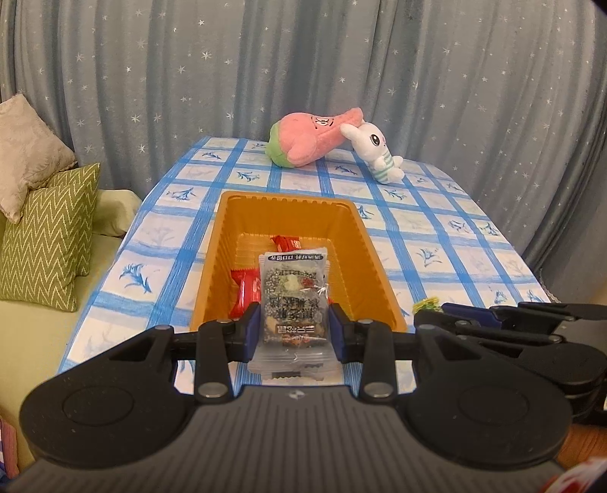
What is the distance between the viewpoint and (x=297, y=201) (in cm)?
45.2

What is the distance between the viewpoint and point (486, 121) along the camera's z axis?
804mm

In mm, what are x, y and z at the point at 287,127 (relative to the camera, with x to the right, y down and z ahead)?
(-21, -269, 638)

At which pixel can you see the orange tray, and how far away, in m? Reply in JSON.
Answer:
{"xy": [370, 250], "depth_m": 0.369}

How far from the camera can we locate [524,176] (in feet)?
3.115

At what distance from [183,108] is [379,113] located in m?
0.649

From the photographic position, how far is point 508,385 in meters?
0.050

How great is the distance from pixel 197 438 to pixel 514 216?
147.7 centimetres

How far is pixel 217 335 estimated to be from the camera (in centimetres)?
9.0

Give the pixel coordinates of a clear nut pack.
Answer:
(294, 300)

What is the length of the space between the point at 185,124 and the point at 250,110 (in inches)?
8.95

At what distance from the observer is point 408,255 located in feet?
1.565

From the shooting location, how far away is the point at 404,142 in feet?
2.798

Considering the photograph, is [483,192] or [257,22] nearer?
[257,22]

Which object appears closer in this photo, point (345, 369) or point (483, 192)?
point (345, 369)

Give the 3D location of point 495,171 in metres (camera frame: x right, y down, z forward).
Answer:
(0.890, -0.305, 1.008)

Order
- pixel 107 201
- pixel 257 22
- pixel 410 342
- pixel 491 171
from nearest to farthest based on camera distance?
pixel 410 342 → pixel 257 22 → pixel 107 201 → pixel 491 171

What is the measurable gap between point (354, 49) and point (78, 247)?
3.377ft

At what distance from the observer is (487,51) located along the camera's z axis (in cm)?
64.8
